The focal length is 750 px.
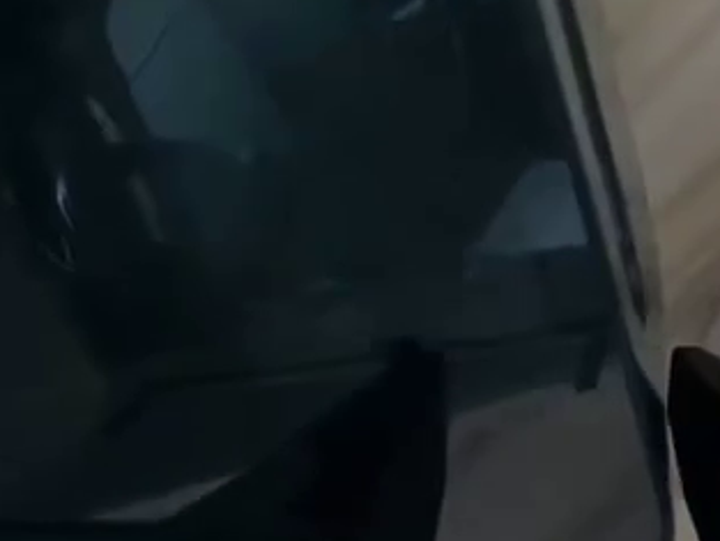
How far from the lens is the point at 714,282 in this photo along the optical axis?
0.242m

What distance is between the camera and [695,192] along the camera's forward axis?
0.763ft

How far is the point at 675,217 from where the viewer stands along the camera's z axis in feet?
0.777

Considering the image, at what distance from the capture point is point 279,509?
0.063 m

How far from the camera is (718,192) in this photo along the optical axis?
23.1 cm

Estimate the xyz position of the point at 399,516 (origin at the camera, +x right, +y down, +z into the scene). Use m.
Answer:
(0.004, 0.025, 0.075)

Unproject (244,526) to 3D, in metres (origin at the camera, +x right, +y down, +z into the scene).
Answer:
(-0.009, 0.020, 0.061)

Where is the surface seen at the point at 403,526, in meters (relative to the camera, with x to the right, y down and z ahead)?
(0.005, 0.026, 0.078)

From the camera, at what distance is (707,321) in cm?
24.7

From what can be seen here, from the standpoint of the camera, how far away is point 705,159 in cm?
22.8

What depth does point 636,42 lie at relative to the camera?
8.63 inches

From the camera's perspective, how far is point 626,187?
235 millimetres
